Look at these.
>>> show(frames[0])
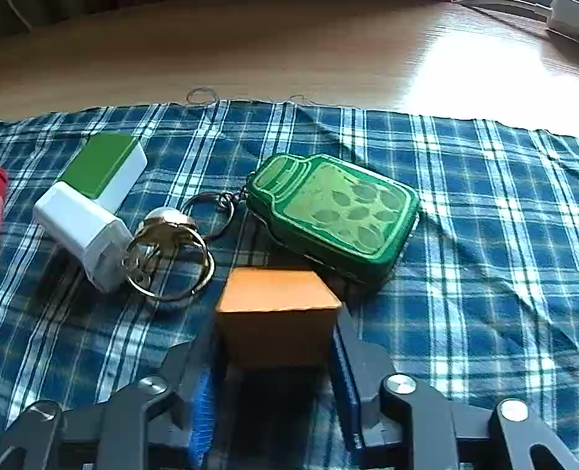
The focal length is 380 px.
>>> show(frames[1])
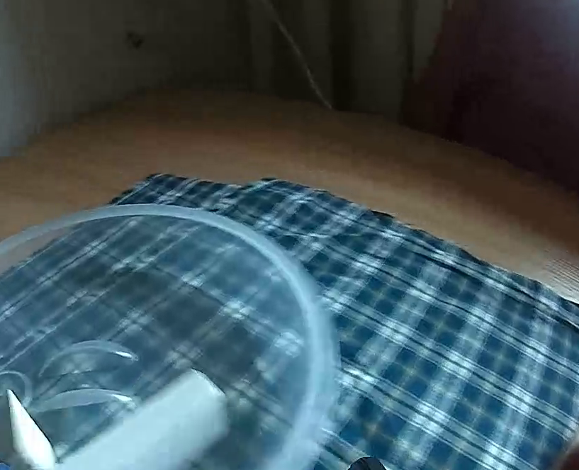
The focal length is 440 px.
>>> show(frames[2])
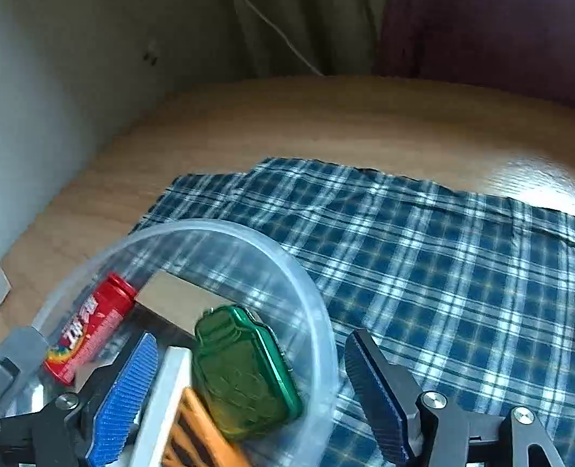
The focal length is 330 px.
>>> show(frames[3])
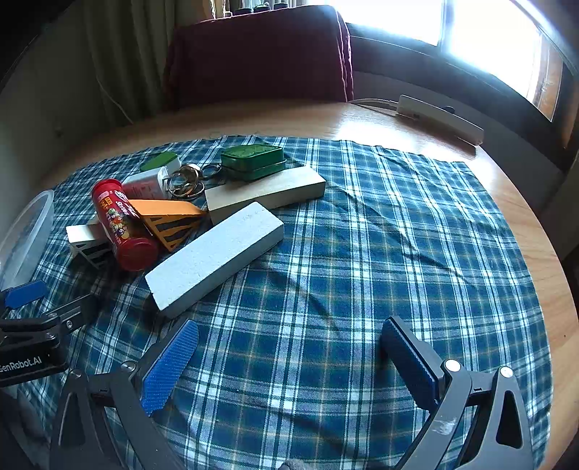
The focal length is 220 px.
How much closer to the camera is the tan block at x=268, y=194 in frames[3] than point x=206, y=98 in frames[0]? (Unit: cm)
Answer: 4.1 cm
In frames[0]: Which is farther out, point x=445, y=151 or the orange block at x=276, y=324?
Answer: Point x=445, y=151
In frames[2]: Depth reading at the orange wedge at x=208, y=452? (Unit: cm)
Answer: Roughly 11.9 cm
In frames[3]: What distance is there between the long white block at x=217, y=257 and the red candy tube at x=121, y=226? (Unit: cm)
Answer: Roughly 7.9 cm
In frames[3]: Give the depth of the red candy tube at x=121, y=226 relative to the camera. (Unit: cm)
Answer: Roughly 13.0 cm
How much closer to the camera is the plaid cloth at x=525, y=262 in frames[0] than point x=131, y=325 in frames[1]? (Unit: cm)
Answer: 8.2 cm
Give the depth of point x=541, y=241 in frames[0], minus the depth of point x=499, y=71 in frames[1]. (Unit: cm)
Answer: -31.9 cm
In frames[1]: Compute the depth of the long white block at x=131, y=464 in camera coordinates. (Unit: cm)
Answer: Roughly 13.3 cm
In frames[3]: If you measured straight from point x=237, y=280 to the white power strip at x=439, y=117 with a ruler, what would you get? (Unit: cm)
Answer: Roughly 51.6 cm
